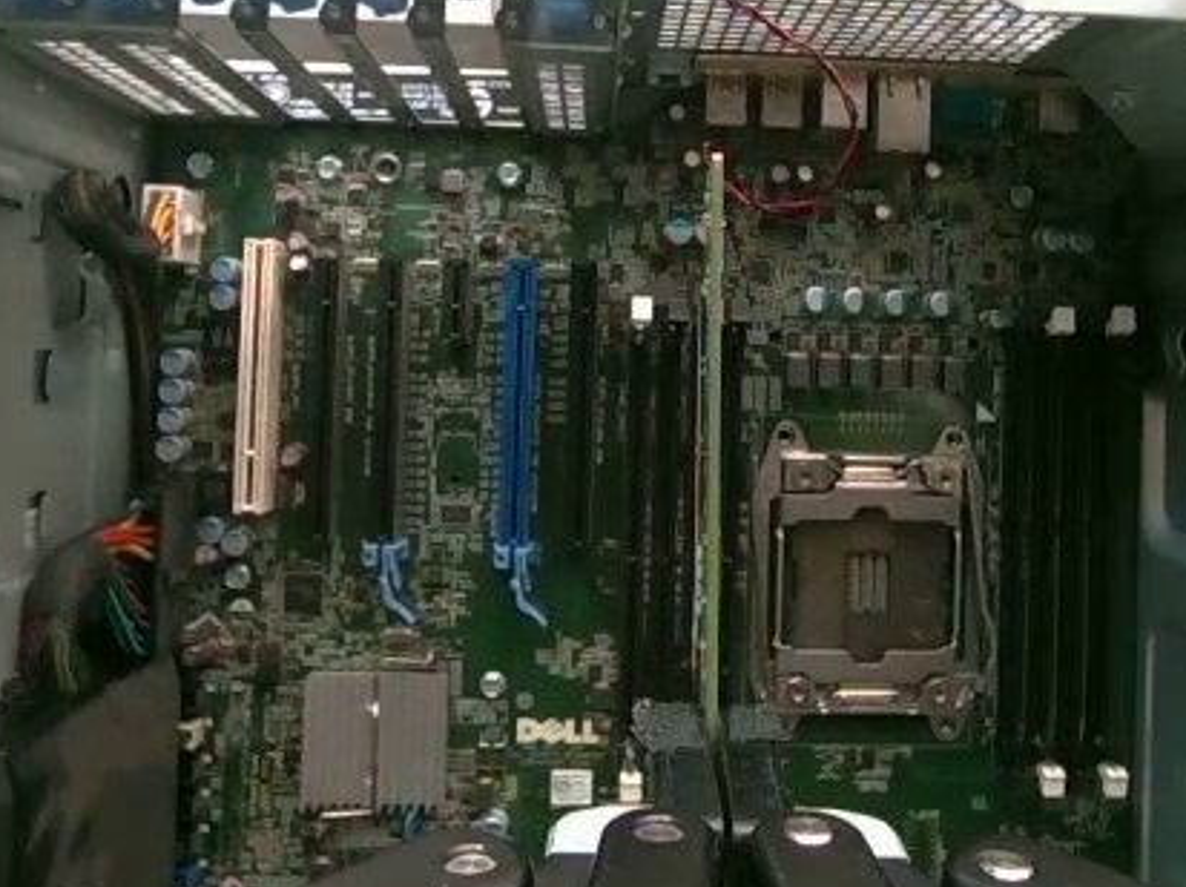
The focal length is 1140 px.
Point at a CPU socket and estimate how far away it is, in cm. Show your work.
Position in the image: (862, 532)
Endpoints: (858, 454), (871, 712)
Size in pixels = √((871 - 858)² + (712 - 454)²) = 258 px
Actual size ≈ 8.3 cm
Distance = focal length · actual size / size in pixels = 1140 · 8.3 / 258 = 36.7 cm
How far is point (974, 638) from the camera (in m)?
0.37
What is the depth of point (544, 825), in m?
0.36
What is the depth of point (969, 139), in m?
0.38
